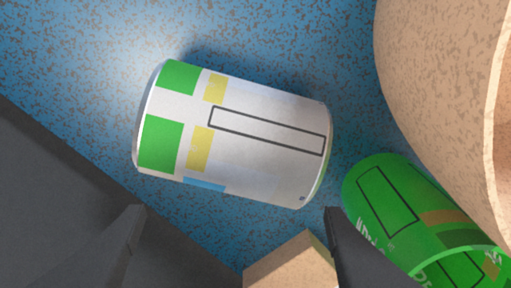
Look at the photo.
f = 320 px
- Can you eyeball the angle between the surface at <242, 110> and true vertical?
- 45 deg
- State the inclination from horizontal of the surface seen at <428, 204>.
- 89 deg
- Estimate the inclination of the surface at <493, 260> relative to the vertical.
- 1 deg
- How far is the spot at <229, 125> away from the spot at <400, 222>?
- 11.3 cm
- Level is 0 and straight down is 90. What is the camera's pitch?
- 67 deg
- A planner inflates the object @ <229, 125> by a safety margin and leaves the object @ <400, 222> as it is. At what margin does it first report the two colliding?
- 4.4 cm
